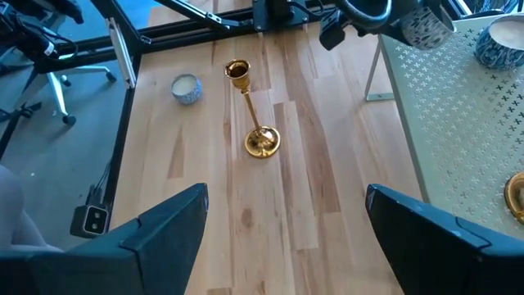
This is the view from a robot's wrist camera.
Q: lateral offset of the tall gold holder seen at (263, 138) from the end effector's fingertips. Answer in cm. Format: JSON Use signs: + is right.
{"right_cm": -1.9}
